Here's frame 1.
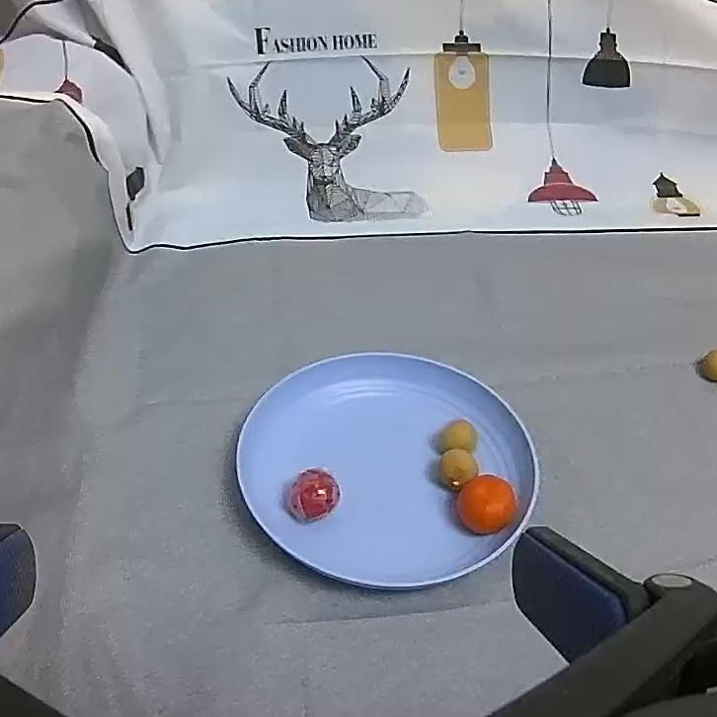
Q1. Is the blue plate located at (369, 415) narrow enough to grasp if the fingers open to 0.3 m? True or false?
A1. True.

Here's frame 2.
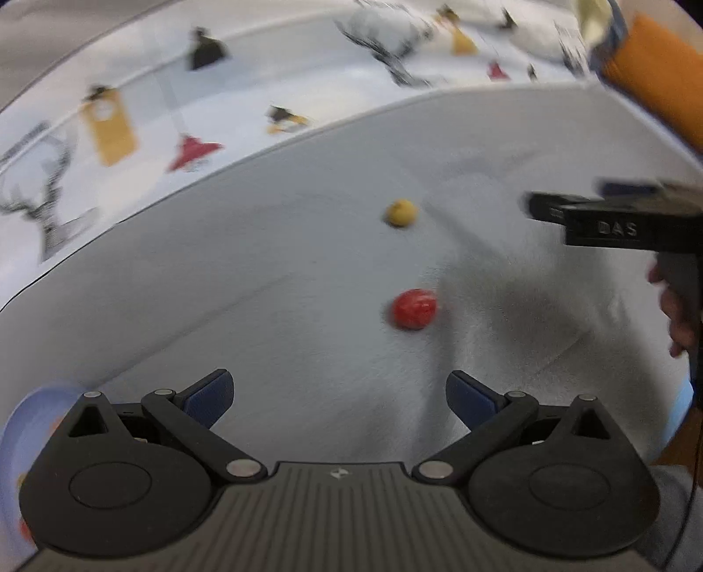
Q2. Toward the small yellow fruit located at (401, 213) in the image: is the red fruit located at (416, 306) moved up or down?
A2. Up.

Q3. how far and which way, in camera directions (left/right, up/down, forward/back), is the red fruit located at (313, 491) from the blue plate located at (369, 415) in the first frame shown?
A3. 0.044 m to the left, 0.043 m down, 0.073 m back.

